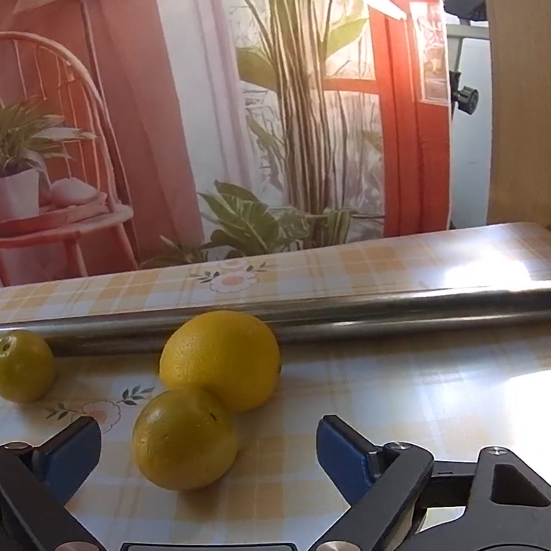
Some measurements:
**Question:** The green apple is the destination. Which way should the smaller yellow fruit seen at x=185, y=438 be pushed: left or right?
**Answer:** Left.

**Question:** Is the smaller yellow fruit seen at x=185, y=438 thinner than 0.1 m in width? (Y/N)
**Answer:** Y.

**Question:** So in this shot, is the large lemon right or left of the green apple?
**Answer:** Right.

